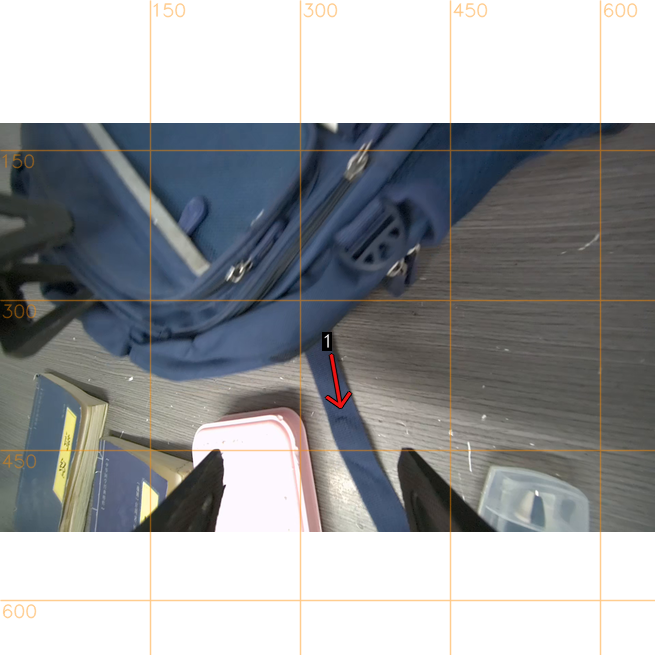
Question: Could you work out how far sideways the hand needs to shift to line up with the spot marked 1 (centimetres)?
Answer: 1.5 cm to the right.

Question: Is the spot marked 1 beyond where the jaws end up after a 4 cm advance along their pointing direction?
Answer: Yes.

